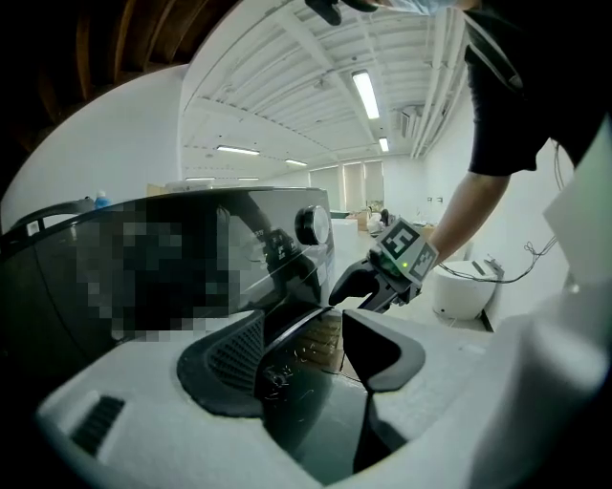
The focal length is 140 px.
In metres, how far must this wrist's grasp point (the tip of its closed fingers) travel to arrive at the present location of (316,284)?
0.139

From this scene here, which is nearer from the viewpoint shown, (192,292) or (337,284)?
(192,292)

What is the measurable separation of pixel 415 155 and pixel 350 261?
4.304 metres

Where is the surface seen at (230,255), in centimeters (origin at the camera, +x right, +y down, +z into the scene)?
(-6.4, 1.2, 11.3)

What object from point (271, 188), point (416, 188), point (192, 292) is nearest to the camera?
point (192, 292)

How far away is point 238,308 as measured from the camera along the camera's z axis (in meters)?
0.123

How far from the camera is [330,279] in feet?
1.012

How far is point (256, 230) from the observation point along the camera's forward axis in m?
0.138

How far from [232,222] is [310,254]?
0.457ft

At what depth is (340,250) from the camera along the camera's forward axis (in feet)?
10.354

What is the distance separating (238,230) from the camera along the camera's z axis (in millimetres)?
120

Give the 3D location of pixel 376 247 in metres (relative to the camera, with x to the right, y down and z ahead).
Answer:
(0.120, 0.012, 0.237)

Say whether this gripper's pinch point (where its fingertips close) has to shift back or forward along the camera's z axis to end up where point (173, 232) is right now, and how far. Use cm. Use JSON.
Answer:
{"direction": "back", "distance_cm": 3.4}

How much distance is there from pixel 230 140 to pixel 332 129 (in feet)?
8.381

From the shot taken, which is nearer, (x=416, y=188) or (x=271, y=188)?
(x=271, y=188)

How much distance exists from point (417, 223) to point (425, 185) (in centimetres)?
303.6

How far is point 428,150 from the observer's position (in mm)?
3113

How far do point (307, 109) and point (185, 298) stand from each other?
3.309 m

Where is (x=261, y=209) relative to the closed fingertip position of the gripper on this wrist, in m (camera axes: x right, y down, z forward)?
(-0.055, -0.086, 0.034)

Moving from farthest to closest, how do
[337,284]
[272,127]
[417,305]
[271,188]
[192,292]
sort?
[272,127], [417,305], [337,284], [271,188], [192,292]

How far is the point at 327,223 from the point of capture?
241mm

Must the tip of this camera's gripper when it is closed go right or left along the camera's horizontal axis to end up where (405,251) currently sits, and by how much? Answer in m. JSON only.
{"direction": "right", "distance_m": 0.139}

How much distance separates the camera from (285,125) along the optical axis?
275.7 centimetres

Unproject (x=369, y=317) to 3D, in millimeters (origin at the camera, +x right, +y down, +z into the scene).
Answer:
(37, 45, 76)

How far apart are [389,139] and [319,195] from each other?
4818 mm

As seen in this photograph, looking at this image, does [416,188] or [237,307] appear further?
[416,188]

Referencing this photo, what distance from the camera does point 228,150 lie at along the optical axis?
9.387 feet
